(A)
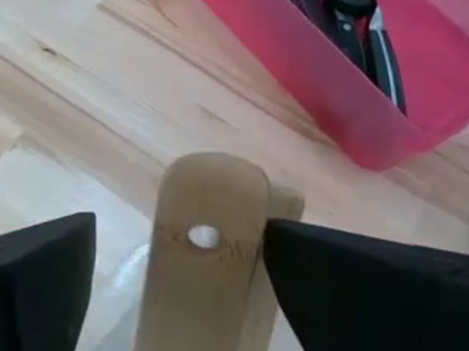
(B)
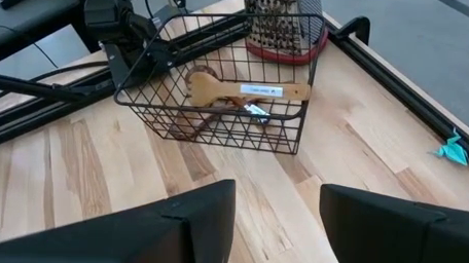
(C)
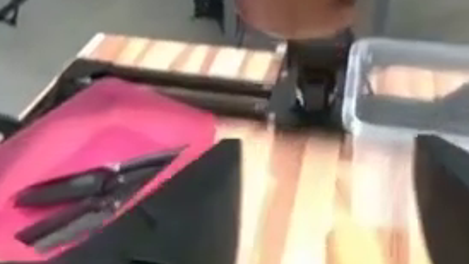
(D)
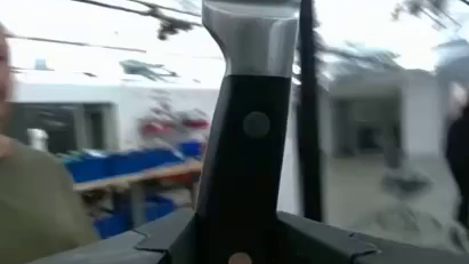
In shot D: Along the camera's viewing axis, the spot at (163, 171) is 353.3 centimetres out.
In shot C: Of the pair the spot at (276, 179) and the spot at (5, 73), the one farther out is the spot at (5, 73).
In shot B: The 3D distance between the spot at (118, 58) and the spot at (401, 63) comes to 166.9 centimetres.
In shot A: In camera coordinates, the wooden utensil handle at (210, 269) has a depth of 10.4 centimetres.
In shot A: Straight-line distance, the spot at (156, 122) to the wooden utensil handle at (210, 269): 22.2 centimetres.
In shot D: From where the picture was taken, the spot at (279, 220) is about 9.3 centimetres away.
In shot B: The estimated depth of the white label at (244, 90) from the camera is 49.7 centimetres.
